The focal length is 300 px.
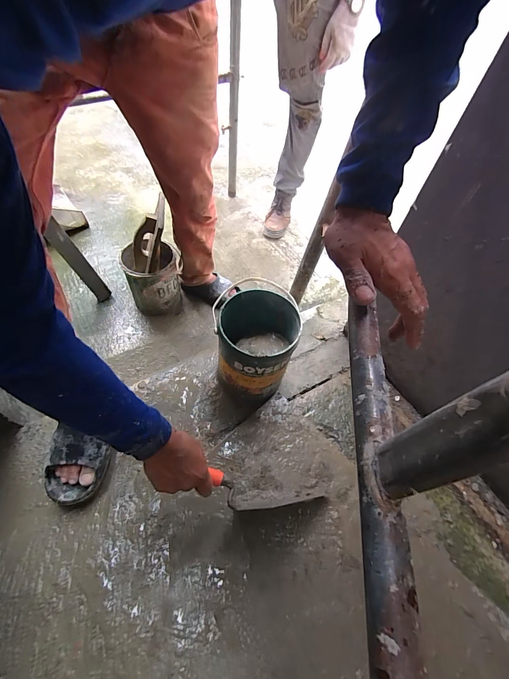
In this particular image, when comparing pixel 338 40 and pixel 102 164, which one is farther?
pixel 102 164

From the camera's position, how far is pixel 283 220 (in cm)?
136.2

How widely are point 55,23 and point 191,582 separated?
701 millimetres

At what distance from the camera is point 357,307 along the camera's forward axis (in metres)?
0.263

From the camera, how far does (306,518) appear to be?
1.872 ft

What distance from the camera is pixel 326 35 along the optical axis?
86.0 centimetres

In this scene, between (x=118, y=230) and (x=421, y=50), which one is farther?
(x=118, y=230)

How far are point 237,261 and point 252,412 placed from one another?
753 mm

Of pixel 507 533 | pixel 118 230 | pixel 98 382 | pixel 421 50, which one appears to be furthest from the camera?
pixel 118 230

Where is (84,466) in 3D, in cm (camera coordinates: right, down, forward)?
(-31.3, 23.4, 54.9)

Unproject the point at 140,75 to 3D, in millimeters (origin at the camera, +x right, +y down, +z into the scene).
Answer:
(-171, -397, 450)

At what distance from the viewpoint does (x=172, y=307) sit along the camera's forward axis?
1067 mm

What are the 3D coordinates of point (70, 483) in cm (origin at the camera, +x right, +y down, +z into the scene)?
(-33.6, 26.3, 54.6)

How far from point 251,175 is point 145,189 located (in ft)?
1.851

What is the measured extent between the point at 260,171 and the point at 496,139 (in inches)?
56.41

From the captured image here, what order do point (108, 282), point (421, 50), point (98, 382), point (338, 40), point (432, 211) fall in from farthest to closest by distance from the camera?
point (108, 282) → point (338, 40) → point (432, 211) → point (98, 382) → point (421, 50)

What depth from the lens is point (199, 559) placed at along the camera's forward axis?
0.514 m

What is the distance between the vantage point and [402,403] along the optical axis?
0.739 metres

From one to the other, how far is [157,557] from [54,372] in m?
0.416

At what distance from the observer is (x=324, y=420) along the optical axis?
2.292 ft

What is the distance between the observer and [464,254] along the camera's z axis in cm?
50.6

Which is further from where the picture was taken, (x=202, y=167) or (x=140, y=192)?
(x=140, y=192)

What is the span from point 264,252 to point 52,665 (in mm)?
1258
